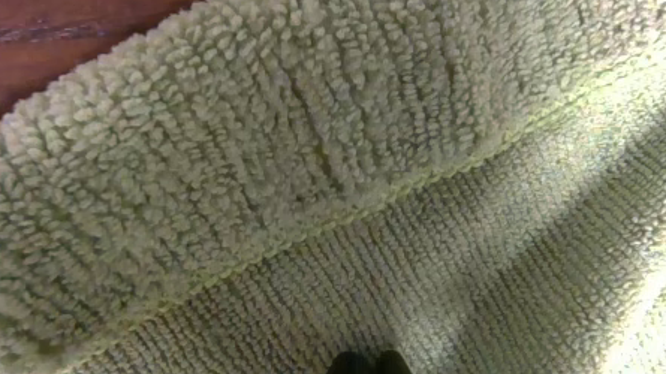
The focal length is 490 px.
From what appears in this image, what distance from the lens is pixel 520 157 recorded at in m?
0.09

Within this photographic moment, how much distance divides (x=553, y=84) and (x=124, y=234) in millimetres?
81

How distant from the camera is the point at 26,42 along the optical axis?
0.08 meters

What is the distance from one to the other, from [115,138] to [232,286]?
3.3 cm

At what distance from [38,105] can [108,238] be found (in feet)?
0.08

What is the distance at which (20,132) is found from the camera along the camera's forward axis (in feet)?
0.26

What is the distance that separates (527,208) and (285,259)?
0.162 ft

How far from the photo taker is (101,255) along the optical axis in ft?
0.28

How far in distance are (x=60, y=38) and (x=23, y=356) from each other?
0.05 m

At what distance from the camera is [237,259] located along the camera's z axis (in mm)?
89

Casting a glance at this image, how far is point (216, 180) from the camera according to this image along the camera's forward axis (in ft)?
0.28

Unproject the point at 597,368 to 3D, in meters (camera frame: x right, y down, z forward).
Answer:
(0.057, 0.039, 0.098)

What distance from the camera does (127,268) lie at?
0.282 feet

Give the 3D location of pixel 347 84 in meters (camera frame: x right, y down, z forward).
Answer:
(0.003, -0.017, 0.083)

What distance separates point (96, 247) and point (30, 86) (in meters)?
0.03

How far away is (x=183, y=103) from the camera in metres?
0.08

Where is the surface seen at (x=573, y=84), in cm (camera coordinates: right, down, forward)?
(4.6, -1.9, 8.9)

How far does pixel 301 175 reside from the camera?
8.6 cm
